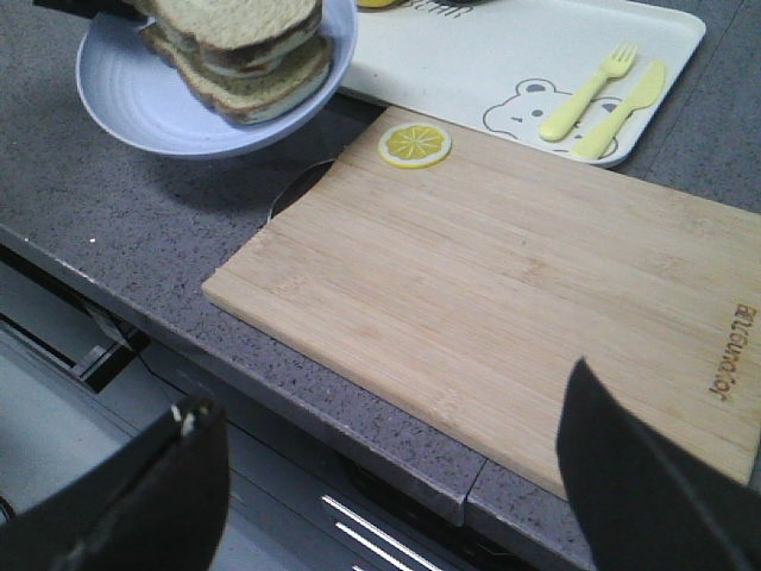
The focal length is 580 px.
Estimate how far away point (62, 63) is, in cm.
65.3
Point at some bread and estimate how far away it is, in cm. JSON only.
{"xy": [250, 100], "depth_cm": 43.8}
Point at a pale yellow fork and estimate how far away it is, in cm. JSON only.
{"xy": [620, 60], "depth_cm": 54.5}
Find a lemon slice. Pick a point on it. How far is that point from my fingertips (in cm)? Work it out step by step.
Where the fingertips would meet: at (391, 432), depth ~ 11.7 cm
Lemon slice: at (410, 145), depth ~ 47.1 cm
Forward = object depth - fingertip depth = 47.1 - 11.7 = 35.4 cm
Right of the fingertips ~ 2.4 cm
Down from the fingertips ~ -13.3 cm
Distance = sqrt(forward**2 + right**2 + down**2) = sqrt(35.4**2 + 2.4**2 + (-13.3)**2) = 37.9 cm
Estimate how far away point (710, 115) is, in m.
0.495
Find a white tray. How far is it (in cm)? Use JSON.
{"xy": [490, 66], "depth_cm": 56.9}
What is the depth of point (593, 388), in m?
0.110
